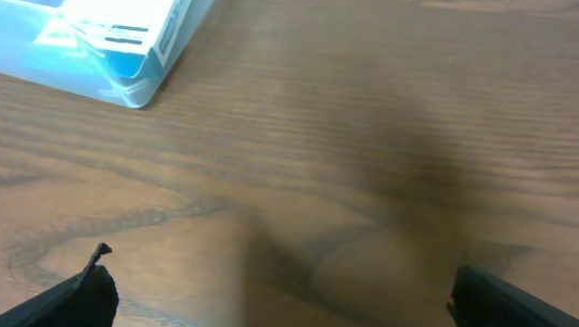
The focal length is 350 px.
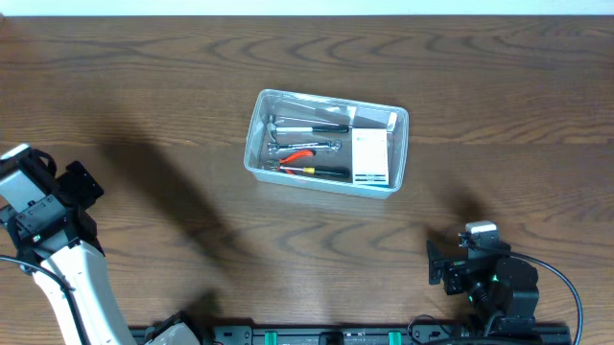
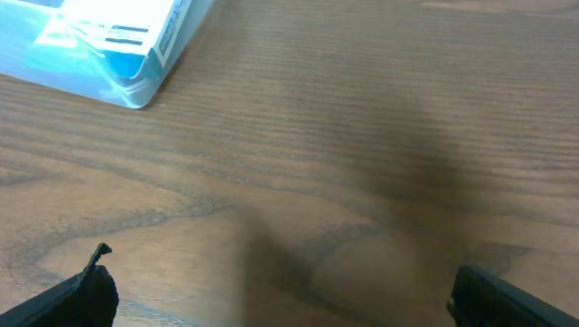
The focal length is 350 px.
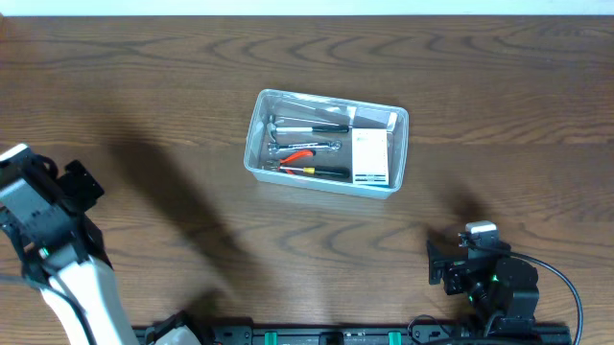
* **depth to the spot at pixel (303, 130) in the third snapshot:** 21.5 cm
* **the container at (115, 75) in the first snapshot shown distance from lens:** 19.9 cm
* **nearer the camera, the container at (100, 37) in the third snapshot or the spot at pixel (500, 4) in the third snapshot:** the container at (100, 37) in the third snapshot
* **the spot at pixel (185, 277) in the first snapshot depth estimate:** 17.6 cm
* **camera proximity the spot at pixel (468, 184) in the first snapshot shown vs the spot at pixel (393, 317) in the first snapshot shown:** the spot at pixel (393, 317) in the first snapshot shown
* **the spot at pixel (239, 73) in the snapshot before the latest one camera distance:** 23.6 cm
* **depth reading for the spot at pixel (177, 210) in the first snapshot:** 19.2 cm
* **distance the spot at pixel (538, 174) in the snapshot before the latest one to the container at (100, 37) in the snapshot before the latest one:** 26.9 cm
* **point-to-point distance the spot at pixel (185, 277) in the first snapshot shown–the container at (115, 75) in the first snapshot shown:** 12.0 cm
